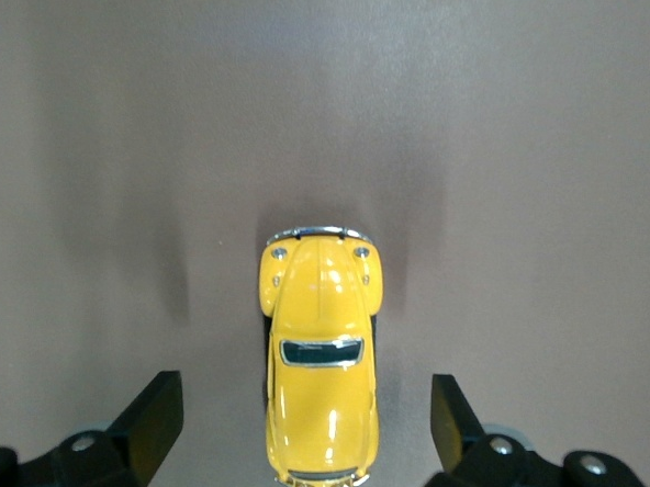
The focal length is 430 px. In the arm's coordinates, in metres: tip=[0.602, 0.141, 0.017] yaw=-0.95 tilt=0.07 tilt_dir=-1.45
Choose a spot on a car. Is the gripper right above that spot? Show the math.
Car: pixel (320, 281)
Where the gripper would land: (310, 383)
Offset right in the picture ≈ 0.004 m
Offset up in the picture ≈ 0.044 m
Picture right, in the arm's axes = (cos(yaw), sin(yaw)) = (cos(-0.95), sin(-0.95)) = (0.582, -0.813)
Picture up, in the arm's axes = (-sin(yaw), cos(yaw)) = (0.813, 0.582)
Move = offset right × picture right + offset up × picture up = 0.004 × (0.582, -0.813) + 0.044 × (0.813, 0.582) = (0.038, 0.022) m
New position = tip + move = (0.602, 0.141) + (0.038, 0.022) = (0.640, 0.163) m
Length of the move = √(0.038² + 0.022²) = 0.044 m
Lined up (within 0.02 m)? 0.044 ≥ 0.02, so no
